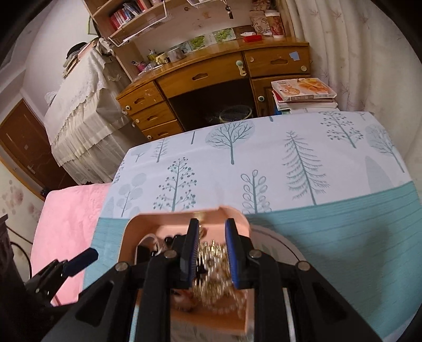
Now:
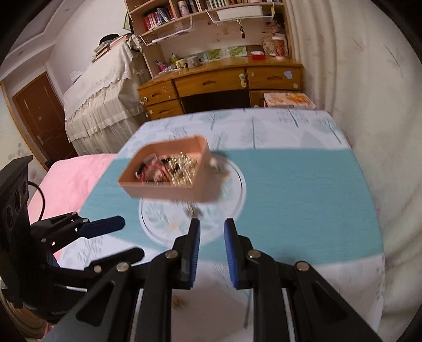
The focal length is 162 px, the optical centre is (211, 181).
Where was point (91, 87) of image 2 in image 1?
[67, 106]
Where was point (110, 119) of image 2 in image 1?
[94, 136]
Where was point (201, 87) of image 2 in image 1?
[191, 83]
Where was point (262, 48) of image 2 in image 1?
[253, 28]
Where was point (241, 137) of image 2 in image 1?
[288, 180]
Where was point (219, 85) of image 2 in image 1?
[212, 77]
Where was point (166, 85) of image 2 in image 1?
[148, 88]
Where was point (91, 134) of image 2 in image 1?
[79, 156]
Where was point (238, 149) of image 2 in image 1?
[291, 208]
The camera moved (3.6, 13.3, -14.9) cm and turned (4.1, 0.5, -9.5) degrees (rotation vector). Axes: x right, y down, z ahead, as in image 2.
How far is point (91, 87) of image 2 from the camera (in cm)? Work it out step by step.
Match in image 1: (67, 106)
Lens distortion: too large to triangulate
Depth: about 108.9 cm
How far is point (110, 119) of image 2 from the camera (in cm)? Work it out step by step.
Match in image 1: (94, 136)
Lens distortion: too large to triangulate
Depth: about 118.3 cm
